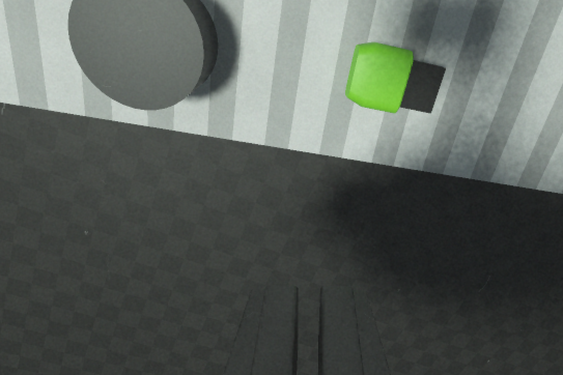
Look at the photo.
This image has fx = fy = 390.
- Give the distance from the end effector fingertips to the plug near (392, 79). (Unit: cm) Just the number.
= 9.2
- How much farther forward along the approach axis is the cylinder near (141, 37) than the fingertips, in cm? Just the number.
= 6.0
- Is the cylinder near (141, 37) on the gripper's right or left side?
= left
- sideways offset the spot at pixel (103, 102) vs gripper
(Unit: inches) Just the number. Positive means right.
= -3.1
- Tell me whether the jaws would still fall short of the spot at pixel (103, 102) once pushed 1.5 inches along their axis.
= Yes.
